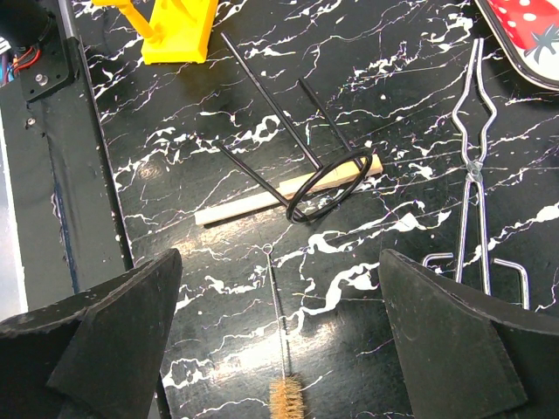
Which side of the jaws is the slim wooden stick at [346, 172] on in the picture, left or right?
A: left
B: right
-> B
How far should the slim wooden stick at [346, 172] move left/right, up/down and forward/back, in the camera's frame, to reach where the brush at [286, 388] is?
A: 52 mm right / 173 mm down / 28 mm back
B: 52 mm left / 173 mm down / 28 mm back
C: 52 mm right / 173 mm up / 28 mm back
D: 52 mm left / 173 mm up / 28 mm back
-> B
